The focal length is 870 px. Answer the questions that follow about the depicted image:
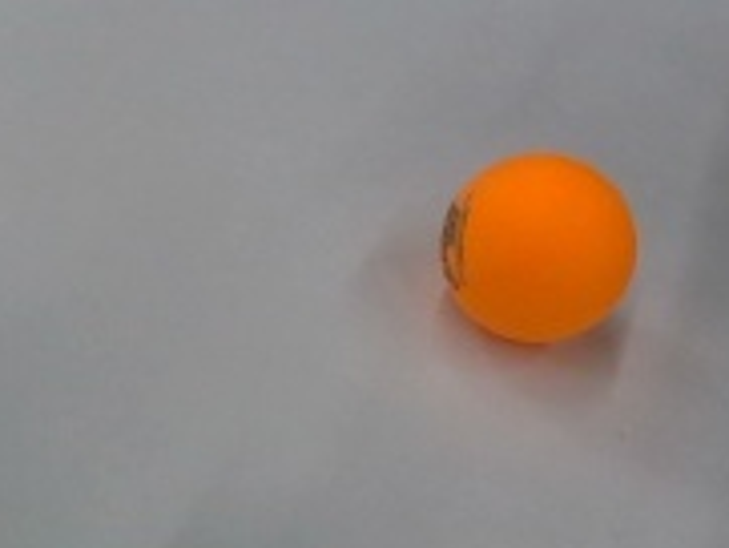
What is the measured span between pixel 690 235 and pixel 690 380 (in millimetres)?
54

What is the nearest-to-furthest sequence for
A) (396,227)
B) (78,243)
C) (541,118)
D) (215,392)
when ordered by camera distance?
1. (215,392)
2. (78,243)
3. (396,227)
4. (541,118)

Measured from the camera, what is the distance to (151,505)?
152mm

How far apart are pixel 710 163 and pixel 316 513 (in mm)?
175

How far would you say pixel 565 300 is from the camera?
0.585ft

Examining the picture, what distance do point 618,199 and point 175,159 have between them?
11.0cm

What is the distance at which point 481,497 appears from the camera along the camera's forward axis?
167 mm

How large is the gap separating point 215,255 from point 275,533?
7.4 cm

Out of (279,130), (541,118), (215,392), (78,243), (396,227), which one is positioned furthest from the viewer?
(541,118)

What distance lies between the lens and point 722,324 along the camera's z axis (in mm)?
218

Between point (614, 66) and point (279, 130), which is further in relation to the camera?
point (614, 66)

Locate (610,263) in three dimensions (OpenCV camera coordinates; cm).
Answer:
(4.7, -0.2, 17.8)

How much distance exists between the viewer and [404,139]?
0.830 feet

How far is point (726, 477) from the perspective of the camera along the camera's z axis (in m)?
0.183

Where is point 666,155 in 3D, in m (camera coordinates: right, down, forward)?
(0.087, -0.035, 0.271)

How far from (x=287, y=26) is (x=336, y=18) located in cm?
1.9

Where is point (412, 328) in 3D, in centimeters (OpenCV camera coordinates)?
(1.0, 1.2, 19.7)

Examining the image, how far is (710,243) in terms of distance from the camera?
0.793ft

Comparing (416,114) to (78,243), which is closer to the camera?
(78,243)

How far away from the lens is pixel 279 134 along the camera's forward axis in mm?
244

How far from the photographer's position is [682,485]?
0.180m

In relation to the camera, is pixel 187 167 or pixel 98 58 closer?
pixel 187 167
